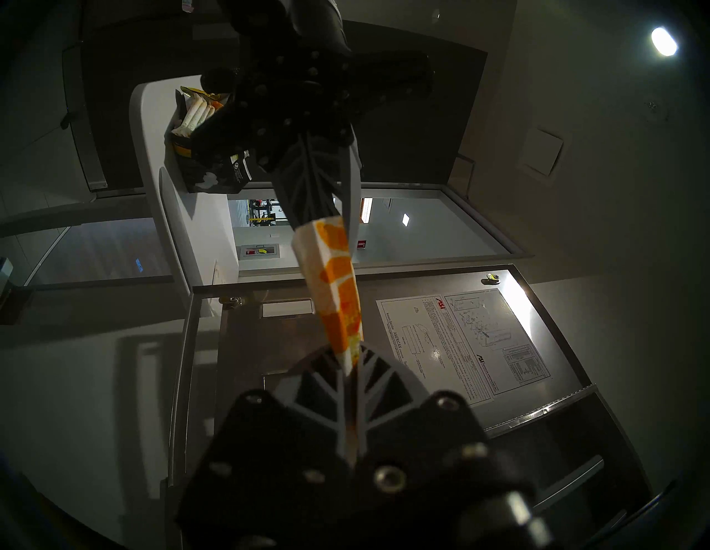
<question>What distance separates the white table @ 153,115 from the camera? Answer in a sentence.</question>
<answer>The white table @ 153,115 sits about 0.31 m away.</answer>
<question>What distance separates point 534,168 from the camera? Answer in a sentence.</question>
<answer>Point 534,168 sits about 1.52 m away.</answer>
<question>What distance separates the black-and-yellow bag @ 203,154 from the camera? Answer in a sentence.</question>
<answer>The black-and-yellow bag @ 203,154 sits about 0.16 m away.</answer>
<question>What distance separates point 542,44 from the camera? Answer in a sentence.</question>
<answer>Point 542,44 sits about 1.29 m away.</answer>
